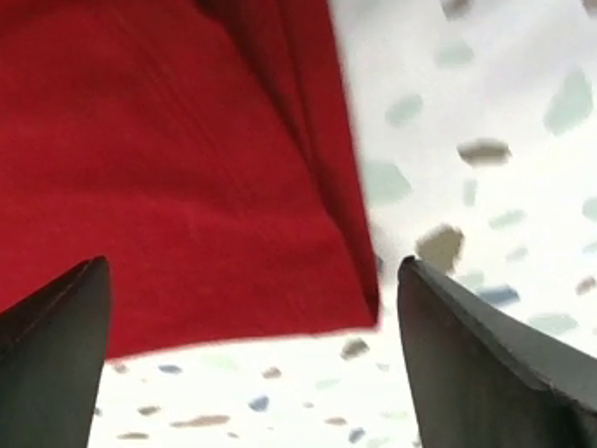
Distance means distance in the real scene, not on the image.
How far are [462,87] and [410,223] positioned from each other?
0.05 metres

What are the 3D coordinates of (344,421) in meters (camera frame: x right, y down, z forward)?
(0.021, 0.093, 0.329)

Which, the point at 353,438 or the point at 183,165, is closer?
the point at 183,165

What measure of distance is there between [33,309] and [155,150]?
8.5 centimetres

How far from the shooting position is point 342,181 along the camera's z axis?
0.653 feet

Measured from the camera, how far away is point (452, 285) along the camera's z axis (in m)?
0.13

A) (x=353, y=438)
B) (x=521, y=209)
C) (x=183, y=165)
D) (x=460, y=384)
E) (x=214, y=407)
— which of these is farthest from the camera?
(x=353, y=438)

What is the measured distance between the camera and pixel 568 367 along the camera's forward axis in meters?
0.09

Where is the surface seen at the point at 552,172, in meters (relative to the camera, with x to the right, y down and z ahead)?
(0.074, -0.015, 0.202)

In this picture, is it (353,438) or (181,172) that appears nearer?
(181,172)

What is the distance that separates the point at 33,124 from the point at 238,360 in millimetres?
141

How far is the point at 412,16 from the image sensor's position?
0.16 m

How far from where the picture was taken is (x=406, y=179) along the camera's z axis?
0.662 feet

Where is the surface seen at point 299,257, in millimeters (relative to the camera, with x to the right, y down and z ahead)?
(0, 11, 225)

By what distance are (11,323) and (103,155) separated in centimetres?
9.3

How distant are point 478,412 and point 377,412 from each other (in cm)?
23.4

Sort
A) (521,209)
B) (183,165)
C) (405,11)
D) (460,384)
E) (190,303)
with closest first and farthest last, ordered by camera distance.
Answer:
(460,384), (405,11), (183,165), (521,209), (190,303)

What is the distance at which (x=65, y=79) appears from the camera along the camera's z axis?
16.6cm

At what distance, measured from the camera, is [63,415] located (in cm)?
11.1

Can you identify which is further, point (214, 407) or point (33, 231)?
point (214, 407)

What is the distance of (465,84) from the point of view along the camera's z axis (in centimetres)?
17.6

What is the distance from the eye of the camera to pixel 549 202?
0.21 m

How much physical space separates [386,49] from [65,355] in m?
0.10
